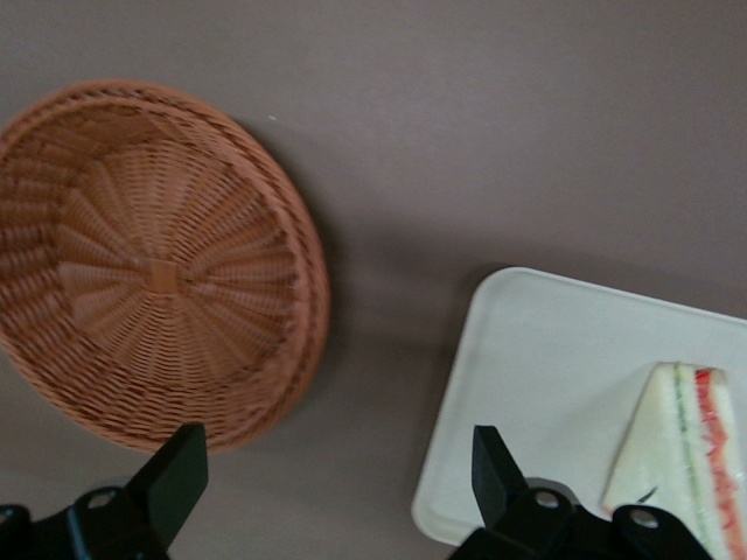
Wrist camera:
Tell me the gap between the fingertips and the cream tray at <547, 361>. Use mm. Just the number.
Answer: 255
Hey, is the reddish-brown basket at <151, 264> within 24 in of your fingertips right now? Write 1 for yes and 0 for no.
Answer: 1
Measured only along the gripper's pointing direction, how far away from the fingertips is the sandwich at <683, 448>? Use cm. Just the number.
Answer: 14.0
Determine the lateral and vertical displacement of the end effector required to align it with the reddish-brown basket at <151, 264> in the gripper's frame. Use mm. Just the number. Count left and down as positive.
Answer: 178, -34
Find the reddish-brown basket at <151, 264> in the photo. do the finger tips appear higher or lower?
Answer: lower
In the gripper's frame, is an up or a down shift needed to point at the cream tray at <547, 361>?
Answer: down
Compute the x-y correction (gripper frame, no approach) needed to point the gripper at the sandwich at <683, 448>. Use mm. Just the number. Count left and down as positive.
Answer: -229, 87
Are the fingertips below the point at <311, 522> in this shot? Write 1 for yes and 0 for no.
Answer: 0
